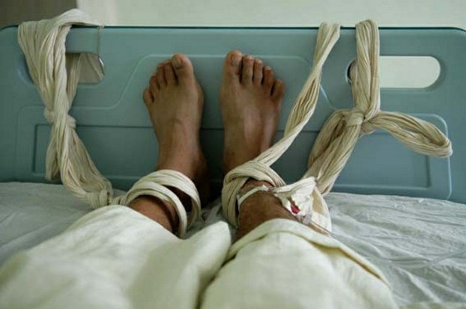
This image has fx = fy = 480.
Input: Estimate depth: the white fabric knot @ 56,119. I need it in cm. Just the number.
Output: 75.9
